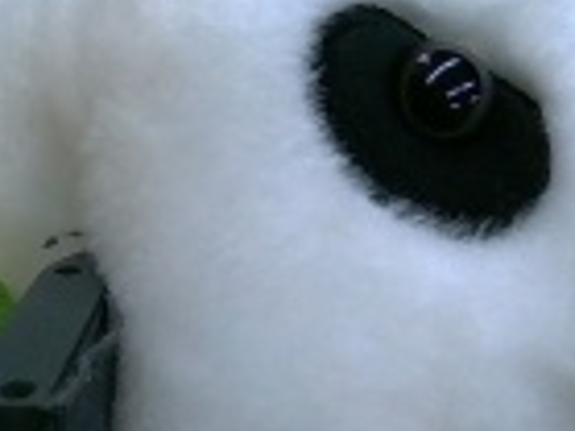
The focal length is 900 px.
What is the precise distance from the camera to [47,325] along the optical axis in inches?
3.15

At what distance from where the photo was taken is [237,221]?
8.1 cm

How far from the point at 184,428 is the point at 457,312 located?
0.03 m

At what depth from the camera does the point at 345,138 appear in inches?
3.23

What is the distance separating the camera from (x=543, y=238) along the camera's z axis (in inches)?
3.18

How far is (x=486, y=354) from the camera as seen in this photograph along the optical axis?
7.9 cm

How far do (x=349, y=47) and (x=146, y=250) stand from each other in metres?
0.03

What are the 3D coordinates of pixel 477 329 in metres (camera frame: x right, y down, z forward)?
(0.017, 0.010, 0.079)

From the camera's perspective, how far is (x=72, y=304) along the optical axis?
0.08 m

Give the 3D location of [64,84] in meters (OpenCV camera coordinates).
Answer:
(-0.022, -0.013, 0.092)

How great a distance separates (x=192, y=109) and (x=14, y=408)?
3.1cm

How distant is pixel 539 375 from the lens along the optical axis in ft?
0.26

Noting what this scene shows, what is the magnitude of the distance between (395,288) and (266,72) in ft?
0.07

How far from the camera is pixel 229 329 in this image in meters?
0.08

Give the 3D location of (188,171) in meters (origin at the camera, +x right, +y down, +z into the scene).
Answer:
(-0.009, -0.004, 0.082)

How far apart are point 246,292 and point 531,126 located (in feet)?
0.10

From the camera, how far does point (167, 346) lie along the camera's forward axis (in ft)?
0.27
